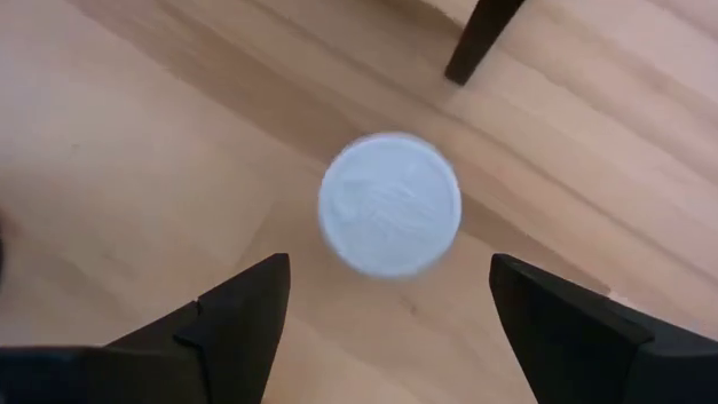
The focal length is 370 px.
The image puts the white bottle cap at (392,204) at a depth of 10 centimeters.
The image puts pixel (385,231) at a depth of 10 centimeters.
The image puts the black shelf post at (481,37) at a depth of 14 centimeters.
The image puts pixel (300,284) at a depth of 18 centimeters.
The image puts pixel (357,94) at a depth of 18 centimeters.
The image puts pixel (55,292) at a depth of 19 centimeters.
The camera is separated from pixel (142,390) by 5 centimeters.
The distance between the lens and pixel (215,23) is 18 centimeters.
